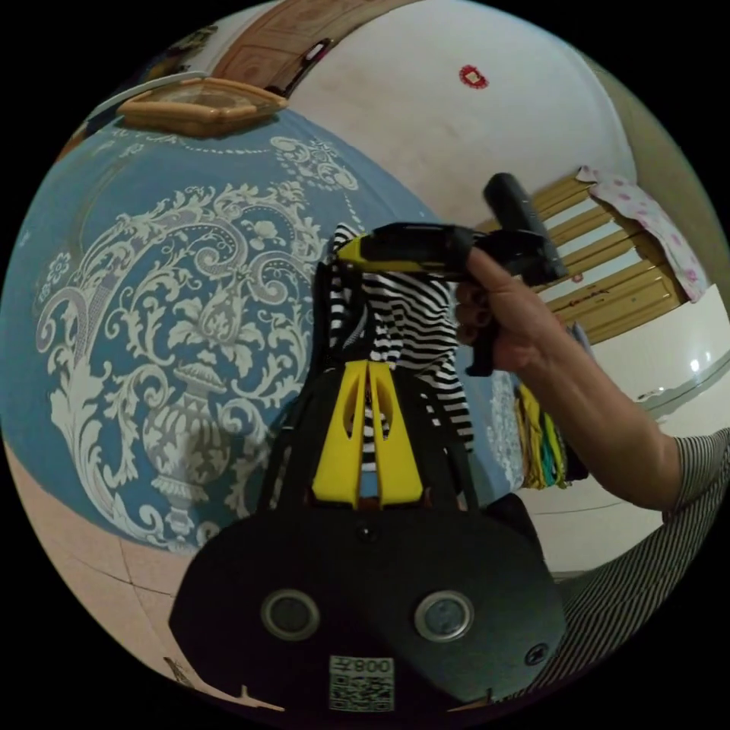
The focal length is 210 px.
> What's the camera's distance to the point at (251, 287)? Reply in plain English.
Relative to the camera, the point at (251, 287) sits at a depth of 19.8 cm.
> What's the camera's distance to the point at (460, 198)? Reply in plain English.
Relative to the camera, the point at (460, 198) sits at a depth of 183.6 cm.
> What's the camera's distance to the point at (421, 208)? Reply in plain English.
Relative to the camera, the point at (421, 208) sits at a depth of 64.0 cm.
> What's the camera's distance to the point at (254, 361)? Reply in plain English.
Relative to the camera, the point at (254, 361) sits at a depth of 18.3 cm.
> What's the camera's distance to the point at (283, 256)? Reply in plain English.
Relative to the camera, the point at (283, 256) sits at a depth of 23.5 cm.
